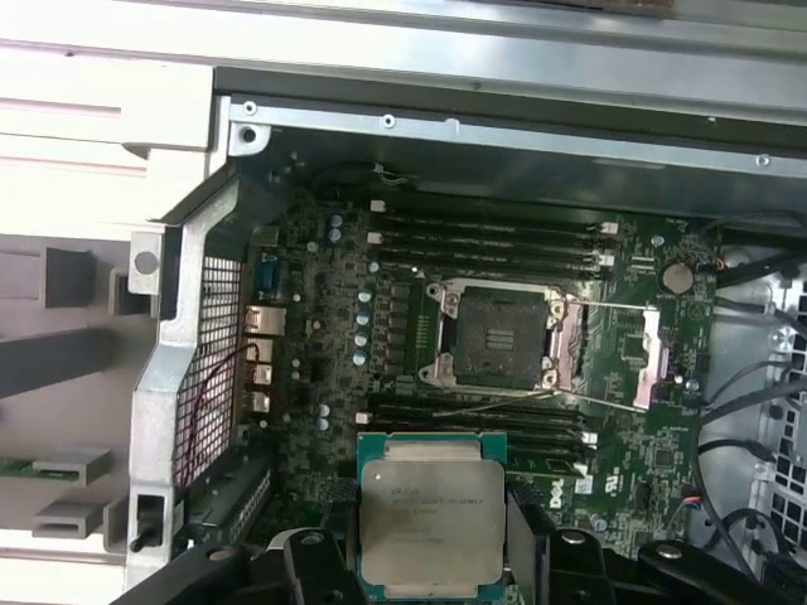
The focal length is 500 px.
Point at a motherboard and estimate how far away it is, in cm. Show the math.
Position in the image: (550, 327)
Edges: (252, 363), (704, 383)
Size in pixels = √((704 - 252)² + (383 - 363)²) = 452 px
True size ≈ 30.3 cm
Distance from the camera = focal length × true size / size in pixels = 500 × 30.3 / 452 = 33.5 cm
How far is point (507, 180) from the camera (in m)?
0.278
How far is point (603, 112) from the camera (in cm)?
18.0
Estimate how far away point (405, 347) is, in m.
0.337
